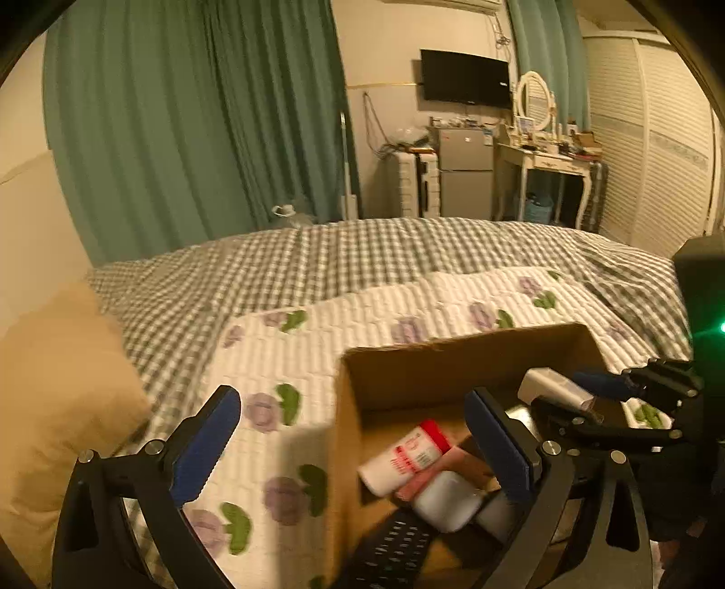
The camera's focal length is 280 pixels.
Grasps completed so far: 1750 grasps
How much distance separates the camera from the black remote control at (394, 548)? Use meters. around 0.134 m
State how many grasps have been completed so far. 1750 grasps
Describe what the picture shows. Two dark gripper arms reach over an open box of small items on a bed, with a bedroom in the background.
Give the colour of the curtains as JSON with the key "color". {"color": "green"}
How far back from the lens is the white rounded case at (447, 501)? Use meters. around 0.173 m
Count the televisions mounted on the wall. There is one television on the wall.
